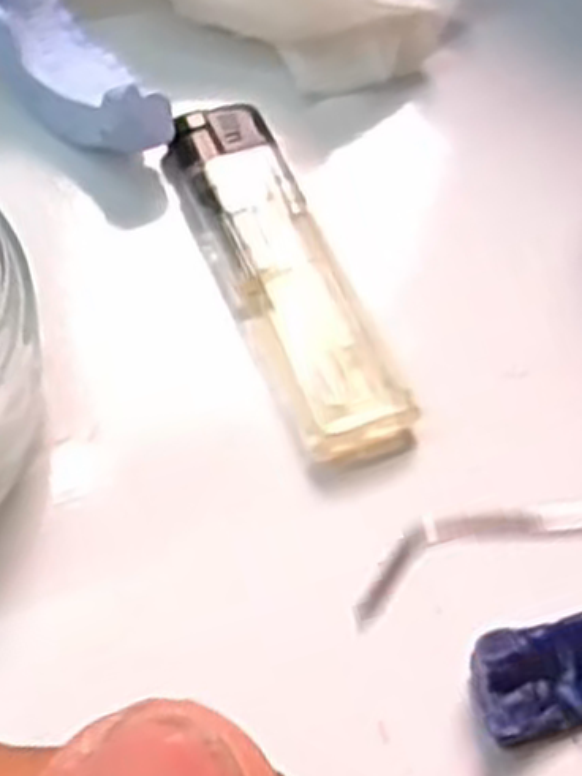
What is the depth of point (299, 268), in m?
0.25
